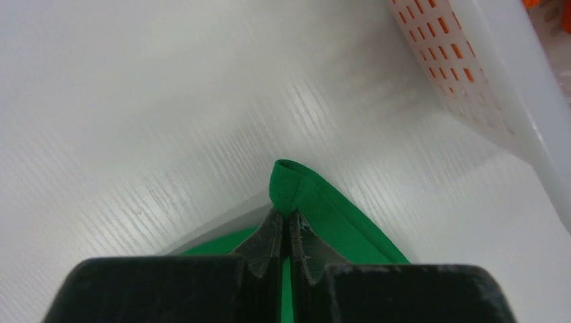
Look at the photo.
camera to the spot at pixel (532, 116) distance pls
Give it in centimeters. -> Close to 6.9 cm.
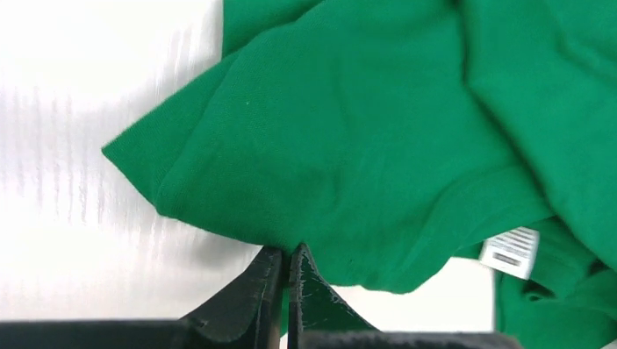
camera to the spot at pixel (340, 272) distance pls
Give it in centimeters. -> Close to 18.5 cm.
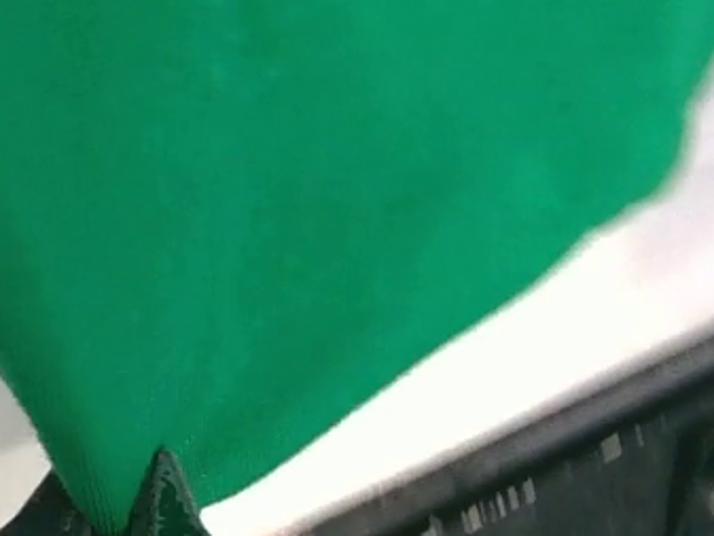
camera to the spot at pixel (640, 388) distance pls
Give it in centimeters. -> Close to 35.5 cm.
